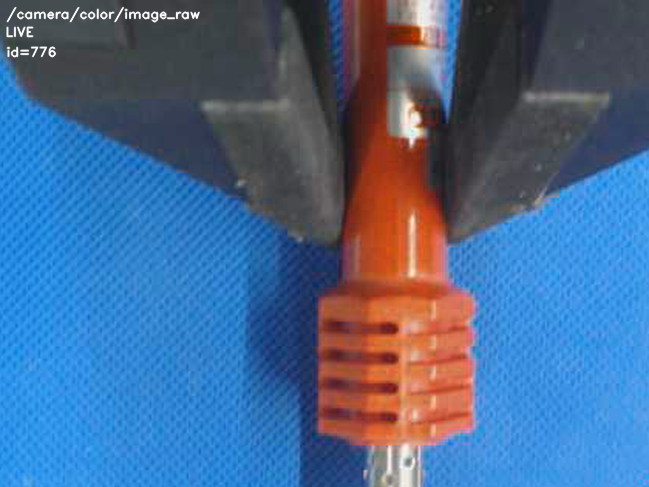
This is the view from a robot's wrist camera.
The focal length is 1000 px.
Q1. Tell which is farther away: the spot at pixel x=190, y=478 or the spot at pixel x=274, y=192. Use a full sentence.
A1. Of the spot at pixel x=190, y=478 and the spot at pixel x=274, y=192, the camera is farther from the spot at pixel x=190, y=478.

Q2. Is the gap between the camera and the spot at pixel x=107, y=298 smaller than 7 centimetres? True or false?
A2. false

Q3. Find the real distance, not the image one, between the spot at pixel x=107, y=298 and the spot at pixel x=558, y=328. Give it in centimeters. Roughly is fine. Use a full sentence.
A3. A straight line from the spot at pixel x=107, y=298 to the spot at pixel x=558, y=328 would be 7 centimetres long.

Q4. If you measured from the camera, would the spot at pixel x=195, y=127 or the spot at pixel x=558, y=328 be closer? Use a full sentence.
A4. Between the spot at pixel x=195, y=127 and the spot at pixel x=558, y=328, the one closer to the camera is the spot at pixel x=195, y=127.

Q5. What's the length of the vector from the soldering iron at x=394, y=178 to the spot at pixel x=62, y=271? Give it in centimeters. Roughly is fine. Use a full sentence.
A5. Between the soldering iron at x=394, y=178 and the spot at pixel x=62, y=271, the distance is 5 centimetres.

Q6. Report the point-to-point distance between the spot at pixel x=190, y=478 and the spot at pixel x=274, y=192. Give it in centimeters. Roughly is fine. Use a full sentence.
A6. Measured in 3D, the distance from the spot at pixel x=190, y=478 to the spot at pixel x=274, y=192 is 5 centimetres.

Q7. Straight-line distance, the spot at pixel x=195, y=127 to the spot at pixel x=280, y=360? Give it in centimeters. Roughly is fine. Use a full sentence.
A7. A straight line from the spot at pixel x=195, y=127 to the spot at pixel x=280, y=360 would be 6 centimetres long.

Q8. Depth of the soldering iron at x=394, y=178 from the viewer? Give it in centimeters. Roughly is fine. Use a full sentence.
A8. In camera coordinates, the soldering iron at x=394, y=178 has a depth of 14 centimetres.

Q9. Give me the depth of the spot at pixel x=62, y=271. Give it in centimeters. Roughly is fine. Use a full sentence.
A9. Relative to the camera, the spot at pixel x=62, y=271 sits at a depth of 14 centimetres.

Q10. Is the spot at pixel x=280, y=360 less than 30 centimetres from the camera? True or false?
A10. true

